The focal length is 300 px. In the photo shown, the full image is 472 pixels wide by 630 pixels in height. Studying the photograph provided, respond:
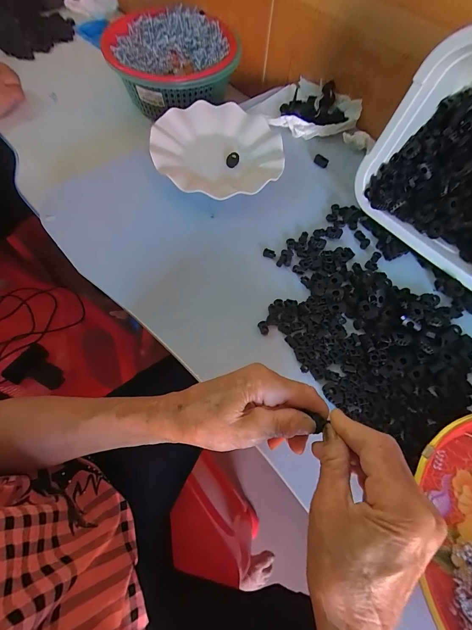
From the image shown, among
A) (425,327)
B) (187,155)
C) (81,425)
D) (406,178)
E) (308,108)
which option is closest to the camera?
(81,425)

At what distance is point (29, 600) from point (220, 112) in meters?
0.566

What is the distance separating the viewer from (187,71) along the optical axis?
0.502m

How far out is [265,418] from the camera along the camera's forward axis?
0.219m

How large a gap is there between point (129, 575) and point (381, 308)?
0.377 meters

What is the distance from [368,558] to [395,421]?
0.164m

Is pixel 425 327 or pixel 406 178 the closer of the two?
pixel 425 327

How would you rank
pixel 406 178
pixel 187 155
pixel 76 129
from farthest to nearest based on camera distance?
1. pixel 76 129
2. pixel 187 155
3. pixel 406 178

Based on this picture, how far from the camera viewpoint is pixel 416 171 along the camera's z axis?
0.383 m

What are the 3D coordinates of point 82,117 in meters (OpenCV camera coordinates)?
(-0.340, -0.437, 0.656)

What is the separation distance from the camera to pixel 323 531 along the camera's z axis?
0.175 meters

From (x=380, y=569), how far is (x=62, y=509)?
25.4cm

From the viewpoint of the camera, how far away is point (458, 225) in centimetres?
37.0

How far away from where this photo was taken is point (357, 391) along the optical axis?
0.303 meters

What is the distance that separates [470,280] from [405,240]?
0.087 metres

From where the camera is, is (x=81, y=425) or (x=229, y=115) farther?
(x=229, y=115)

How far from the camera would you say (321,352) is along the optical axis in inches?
12.61

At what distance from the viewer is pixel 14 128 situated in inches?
23.08

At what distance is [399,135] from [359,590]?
1.397 feet

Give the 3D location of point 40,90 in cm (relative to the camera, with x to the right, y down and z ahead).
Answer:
(-39.9, -45.9, 60.7)

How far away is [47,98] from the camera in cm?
62.1

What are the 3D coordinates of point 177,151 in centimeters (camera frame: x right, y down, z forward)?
(-8.7, -24.2, 43.9)

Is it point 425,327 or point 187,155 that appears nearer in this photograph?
point 425,327
